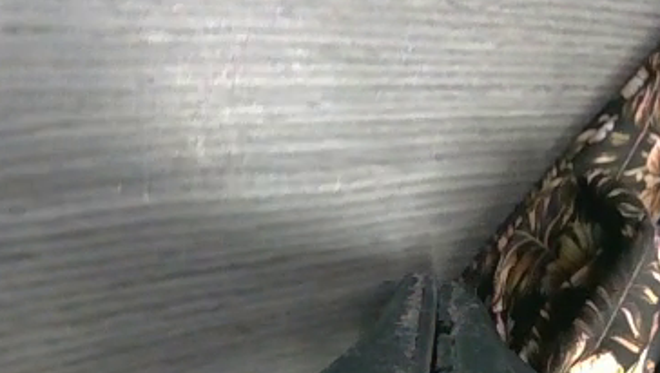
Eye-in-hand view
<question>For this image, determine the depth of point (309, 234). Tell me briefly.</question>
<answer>Roughly 133 mm.</answer>
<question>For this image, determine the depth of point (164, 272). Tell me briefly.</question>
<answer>Roughly 120 mm.</answer>
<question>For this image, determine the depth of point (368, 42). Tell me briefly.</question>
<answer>Roughly 130 mm.</answer>
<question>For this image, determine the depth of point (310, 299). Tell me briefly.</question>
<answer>Roughly 137 mm.</answer>
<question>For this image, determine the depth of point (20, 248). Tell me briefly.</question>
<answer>Roughly 108 mm.</answer>
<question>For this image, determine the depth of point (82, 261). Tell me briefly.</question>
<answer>Roughly 113 mm.</answer>
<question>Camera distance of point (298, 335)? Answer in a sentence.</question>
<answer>It's about 137 mm away.</answer>
